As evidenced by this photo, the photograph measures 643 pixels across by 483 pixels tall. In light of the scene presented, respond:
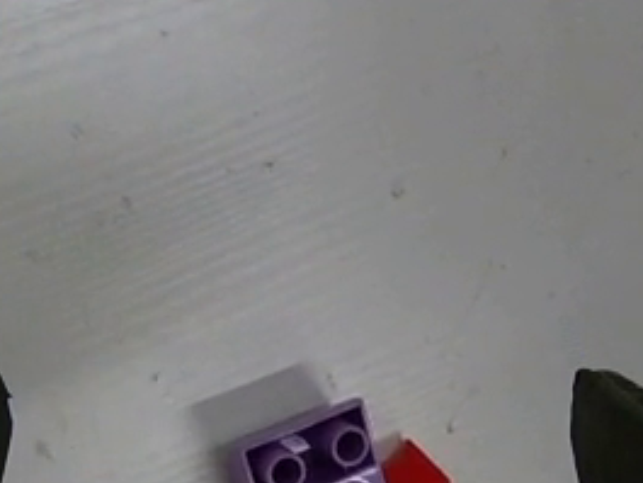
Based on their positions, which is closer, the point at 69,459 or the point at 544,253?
the point at 69,459

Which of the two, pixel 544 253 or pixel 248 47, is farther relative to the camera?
pixel 544 253

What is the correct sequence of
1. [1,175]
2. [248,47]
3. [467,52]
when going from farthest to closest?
[467,52] > [248,47] > [1,175]

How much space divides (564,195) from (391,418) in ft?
0.254

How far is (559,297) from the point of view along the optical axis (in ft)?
0.854

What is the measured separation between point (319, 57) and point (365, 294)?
59mm

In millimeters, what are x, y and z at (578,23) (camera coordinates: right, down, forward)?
(69, -59, 259)

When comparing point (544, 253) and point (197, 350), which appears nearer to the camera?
point (197, 350)

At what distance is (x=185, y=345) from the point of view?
22.0 cm

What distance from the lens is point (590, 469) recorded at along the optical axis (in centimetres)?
13.9

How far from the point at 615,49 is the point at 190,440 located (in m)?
0.156

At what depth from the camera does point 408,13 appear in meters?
0.240

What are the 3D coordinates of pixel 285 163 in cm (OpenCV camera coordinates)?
(-0.9, -1.8, 22.8)

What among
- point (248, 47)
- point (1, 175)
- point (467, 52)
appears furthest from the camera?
point (467, 52)

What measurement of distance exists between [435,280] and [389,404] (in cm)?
3.4

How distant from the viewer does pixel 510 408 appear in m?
0.256

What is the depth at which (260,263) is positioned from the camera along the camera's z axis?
0.227 metres

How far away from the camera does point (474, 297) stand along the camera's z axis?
0.820 feet

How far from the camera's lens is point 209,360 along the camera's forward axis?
0.731 feet

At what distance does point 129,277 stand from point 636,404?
12.6 cm

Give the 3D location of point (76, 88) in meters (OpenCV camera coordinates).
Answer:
(-0.054, -0.033, 0.209)

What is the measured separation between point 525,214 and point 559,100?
0.032 m

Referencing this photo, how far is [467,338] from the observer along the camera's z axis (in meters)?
0.249
